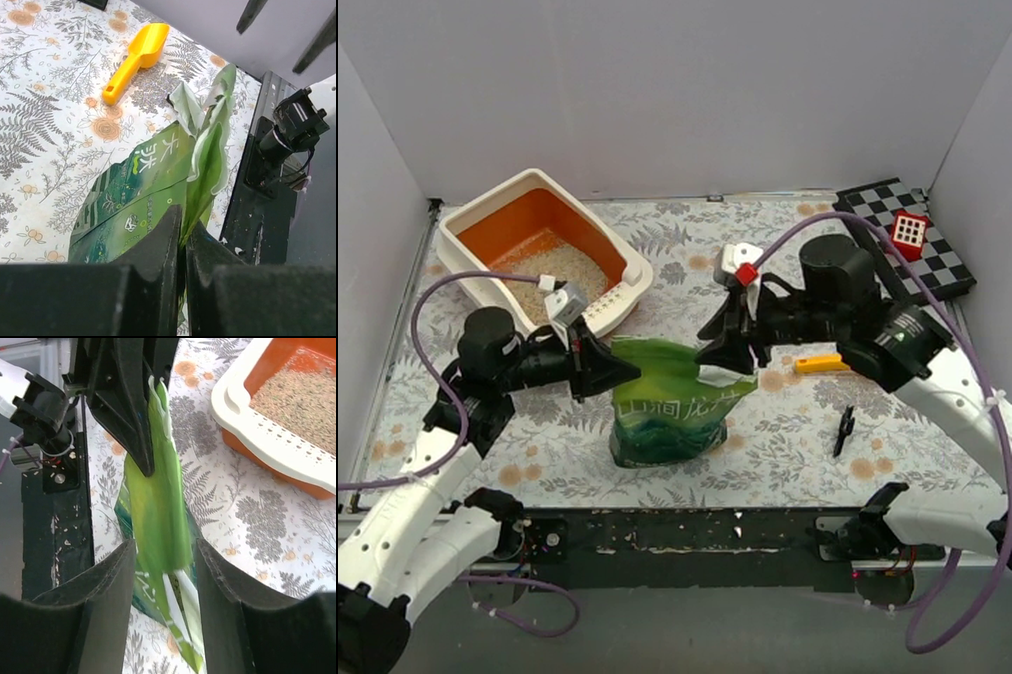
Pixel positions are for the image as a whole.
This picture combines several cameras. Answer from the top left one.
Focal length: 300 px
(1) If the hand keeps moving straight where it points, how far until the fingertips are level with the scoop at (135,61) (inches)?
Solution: 16.1 inches
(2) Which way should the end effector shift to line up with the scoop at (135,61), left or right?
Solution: left
